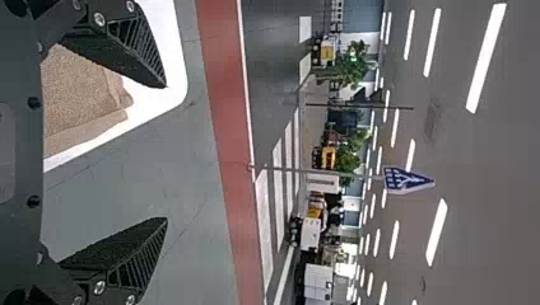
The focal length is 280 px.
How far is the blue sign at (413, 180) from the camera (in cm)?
284.1
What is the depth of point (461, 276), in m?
3.56
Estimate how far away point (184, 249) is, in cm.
196.9
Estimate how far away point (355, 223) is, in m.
16.32
